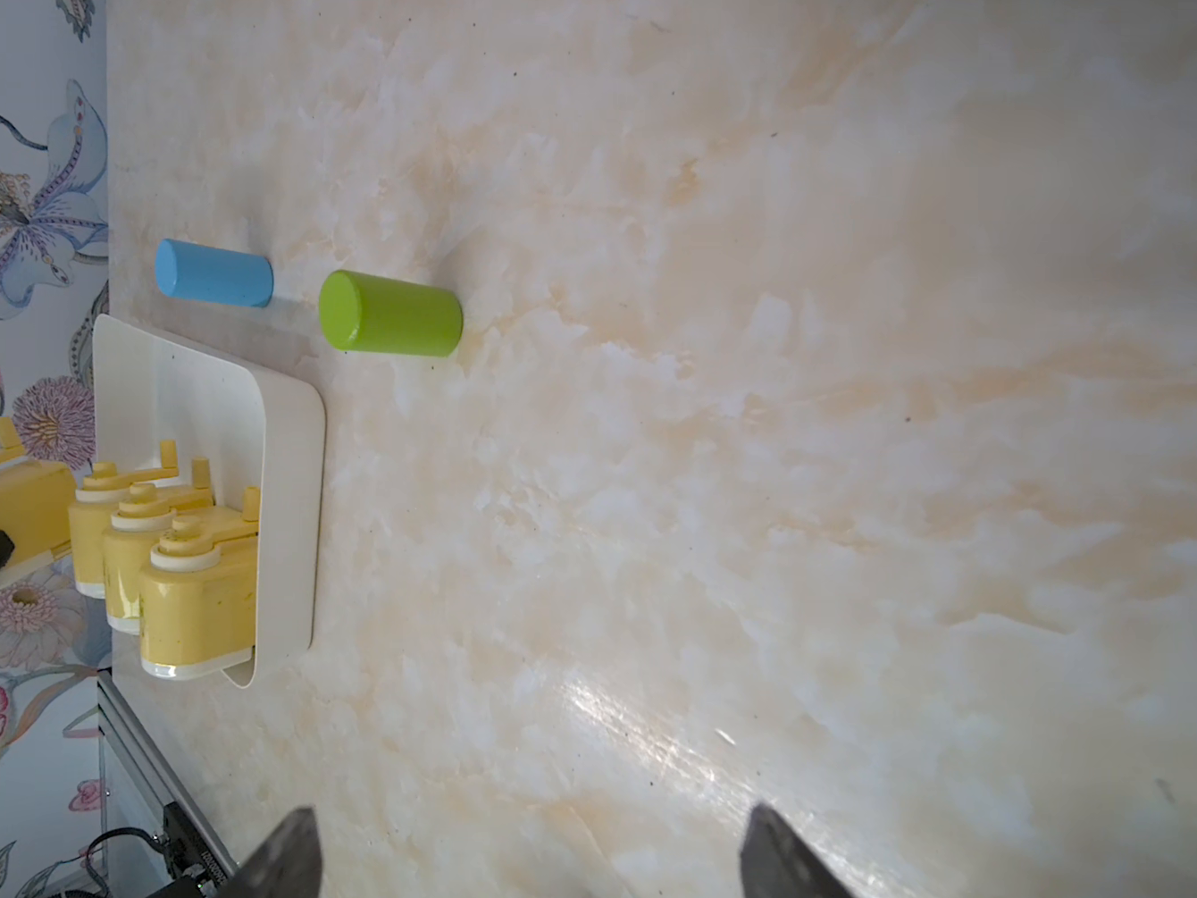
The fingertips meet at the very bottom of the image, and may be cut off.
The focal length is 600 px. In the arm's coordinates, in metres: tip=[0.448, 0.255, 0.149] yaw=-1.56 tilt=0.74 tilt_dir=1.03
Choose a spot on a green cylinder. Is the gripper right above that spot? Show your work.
Green cylinder: pixel (380, 314)
Where the gripper would land: (783, 639)
Offset right in the picture: about -0.147 m
Offset up in the picture: about 0.109 m
Picture right, in the arm's axes = (cos(yaw), sin(yaw)) = (cos(-1.56), sin(-1.56)) = (0.011, -1.000)
Picture up, in the arm's axes = (-sin(yaw), cos(yaw)) = (1.000, 0.011)
Move = offset right * picture right + offset up * picture up = -0.147 * (0.011, -1.000) + 0.109 * (1.000, 0.011) = (0.107, 0.148) m
Target = tip + move = (0.448, 0.255) + (0.107, 0.148) = (0.555, 0.403) m
Length of the move = sqrt(0.107^2 + 0.148^2) = 0.183 m
Lined up (within 0.02 m)? 0.183 >= 0.02, so no
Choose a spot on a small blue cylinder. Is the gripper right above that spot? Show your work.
Small blue cylinder: pixel (201, 272)
Where the gripper would land: (783, 639)
Offset right in the picture: about -0.311 m
Offset up in the picture: about 0.149 m
Picture right, in the arm's axes = (cos(yaw), sin(yaw)) = (cos(-1.56), sin(-1.56)) = (0.011, -1.000)
Picture up, in the arm's axes = (-sin(yaw), cos(yaw)) = (1.000, 0.011)
Move = offset right * picture right + offset up * picture up = -0.311 * (0.011, -1.000) + 0.149 * (1.000, 0.011) = (0.146, 0.313) m
Target = tip + move = (0.448, 0.255) + (0.146, 0.313) = (0.594, 0.568) m
Length of the move = sqrt(0.146^2 + 0.313^2) = 0.345 m
Lined up (within 0.02 m)? 0.345 >= 0.02, so no
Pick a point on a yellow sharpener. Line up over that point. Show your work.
Yellow sharpener: pixel (10, 492)
Where the gripper would land: (783, 639)
Offset right in the picture: about -0.448 m
Offset up in the picture: about 0.029 m
Picture right, in the arm's axes = (cos(yaw), sin(yaw)) = (cos(-1.56), sin(-1.56)) = (0.011, -1.000)
Picture up, in the arm's axes = (-sin(yaw), cos(yaw)) = (1.000, 0.011)
Move = offset right * picture right + offset up * picture up = -0.448 * (0.011, -1.000) + 0.029 * (1.000, 0.011) = (0.024, 0.448) m
Target = tip + move = (0.448, 0.255) + (0.024, 0.448) = (0.472, 0.703) m
Length of the move = sqrt(0.024^2 + 0.448^2) = 0.449 m
Lined up to begin with (within 0.02 m)? 0.449 >= 0.02, so no
